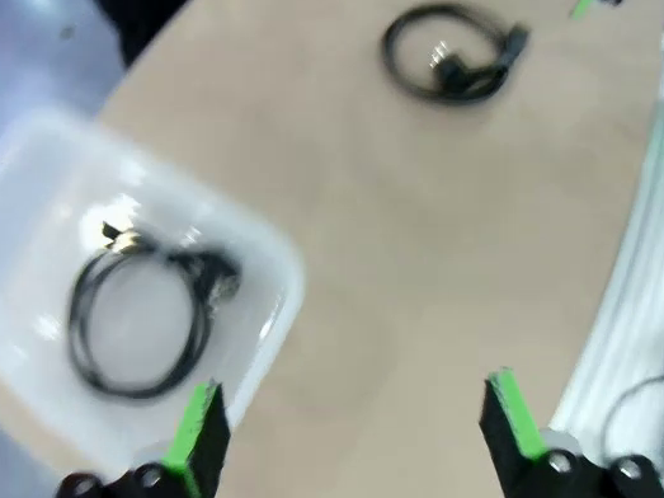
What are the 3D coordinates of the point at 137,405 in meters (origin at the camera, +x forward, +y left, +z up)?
(0.392, 0.186, -0.146)

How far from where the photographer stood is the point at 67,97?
153.7 cm

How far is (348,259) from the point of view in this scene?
440 mm

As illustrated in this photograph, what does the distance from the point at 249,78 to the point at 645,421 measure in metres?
0.704

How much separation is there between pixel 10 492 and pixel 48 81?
5.182 feet

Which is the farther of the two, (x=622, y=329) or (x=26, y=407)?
(x=622, y=329)

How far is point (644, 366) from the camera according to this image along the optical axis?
1.794ft

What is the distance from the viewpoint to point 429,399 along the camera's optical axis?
0.407 meters

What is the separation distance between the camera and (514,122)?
47.5 centimetres

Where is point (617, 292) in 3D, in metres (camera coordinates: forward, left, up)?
(0.574, -0.411, -0.059)

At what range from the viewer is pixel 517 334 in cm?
42.0

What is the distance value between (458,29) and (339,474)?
51.4 centimetres

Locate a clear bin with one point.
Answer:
(1, 214)

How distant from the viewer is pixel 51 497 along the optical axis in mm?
1181

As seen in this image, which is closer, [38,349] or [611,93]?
[38,349]

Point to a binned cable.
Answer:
(142, 322)

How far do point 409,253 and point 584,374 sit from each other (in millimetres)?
335

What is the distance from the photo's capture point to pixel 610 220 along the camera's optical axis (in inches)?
17.63

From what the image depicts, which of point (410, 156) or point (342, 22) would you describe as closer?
point (410, 156)
